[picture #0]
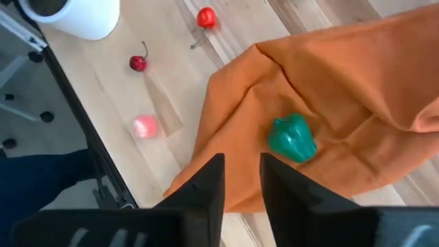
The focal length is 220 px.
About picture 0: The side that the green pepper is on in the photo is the right.
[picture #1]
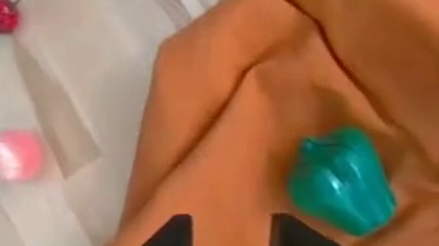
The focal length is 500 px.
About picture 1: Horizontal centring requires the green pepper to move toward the left.
